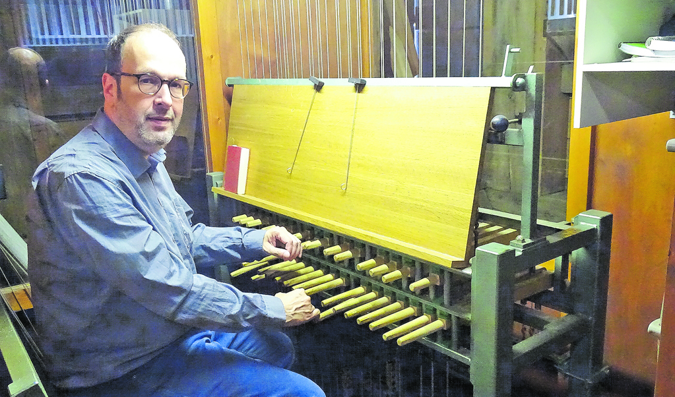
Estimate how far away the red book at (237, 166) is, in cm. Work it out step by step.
Edges: (238, 146), (233, 192)
Actual size ≈ 13.2 cm
Size in pixels = √((238 − 233)² + (192 − 146)²) = 46 px
Focal length ≈ 530 px
Depth = focal length × actual size ÷ size in pixels = 530 × 13.2 ÷ 46 = 152.1 cm
